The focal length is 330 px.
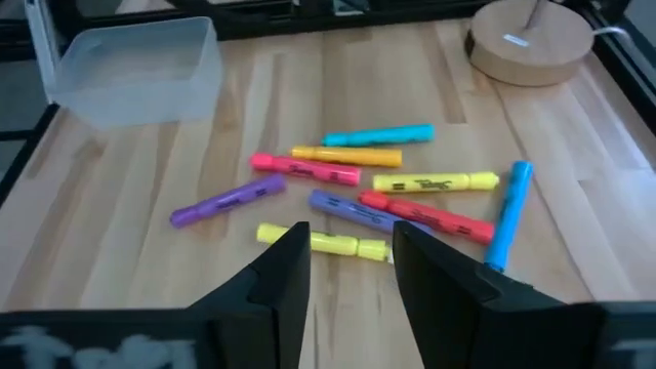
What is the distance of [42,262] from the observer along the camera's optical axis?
0.335 m

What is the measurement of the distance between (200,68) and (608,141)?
0.446 meters

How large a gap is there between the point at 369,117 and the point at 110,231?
0.310m

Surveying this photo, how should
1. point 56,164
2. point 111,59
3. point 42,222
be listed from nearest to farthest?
1. point 42,222
2. point 56,164
3. point 111,59

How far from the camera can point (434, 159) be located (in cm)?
35.7

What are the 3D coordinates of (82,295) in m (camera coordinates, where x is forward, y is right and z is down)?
(0.313, -0.229, 0.105)

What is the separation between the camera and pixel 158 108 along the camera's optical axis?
1.325 feet

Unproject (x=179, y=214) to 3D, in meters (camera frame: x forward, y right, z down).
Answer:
(0.334, -0.146, 0.031)

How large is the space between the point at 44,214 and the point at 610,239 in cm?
56.8

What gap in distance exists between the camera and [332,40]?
48.4cm

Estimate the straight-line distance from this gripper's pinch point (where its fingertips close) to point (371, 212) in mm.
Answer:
207

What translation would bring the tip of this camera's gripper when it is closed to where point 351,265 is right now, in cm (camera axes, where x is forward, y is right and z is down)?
(19.5, 1.3, 5.6)

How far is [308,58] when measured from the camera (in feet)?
1.536

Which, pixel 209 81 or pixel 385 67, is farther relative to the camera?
pixel 385 67

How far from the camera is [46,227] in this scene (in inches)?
14.08

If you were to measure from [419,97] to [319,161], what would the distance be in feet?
0.500

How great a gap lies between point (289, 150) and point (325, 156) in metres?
0.049

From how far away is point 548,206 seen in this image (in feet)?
1.036

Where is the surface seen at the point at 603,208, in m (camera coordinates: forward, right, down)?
(0.309, 0.259, 0.023)

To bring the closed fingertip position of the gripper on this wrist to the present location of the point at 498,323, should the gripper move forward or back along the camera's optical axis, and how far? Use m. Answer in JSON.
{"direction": "back", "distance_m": 0.055}

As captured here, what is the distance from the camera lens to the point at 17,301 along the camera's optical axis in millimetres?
315

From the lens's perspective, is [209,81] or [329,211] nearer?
[329,211]

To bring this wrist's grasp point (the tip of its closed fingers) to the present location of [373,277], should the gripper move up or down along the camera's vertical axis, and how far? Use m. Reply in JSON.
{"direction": "down", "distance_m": 0.064}

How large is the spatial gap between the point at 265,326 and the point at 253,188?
0.297 meters

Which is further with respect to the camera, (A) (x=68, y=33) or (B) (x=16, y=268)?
(A) (x=68, y=33)

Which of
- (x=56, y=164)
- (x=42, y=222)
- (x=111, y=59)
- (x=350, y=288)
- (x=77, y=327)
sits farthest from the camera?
(x=111, y=59)

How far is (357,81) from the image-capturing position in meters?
0.434
